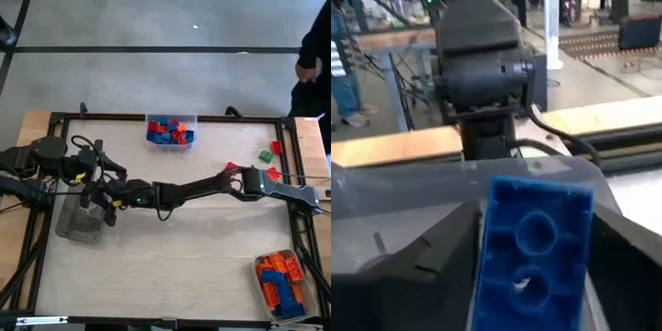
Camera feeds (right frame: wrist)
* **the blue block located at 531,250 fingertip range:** 2 centimetres
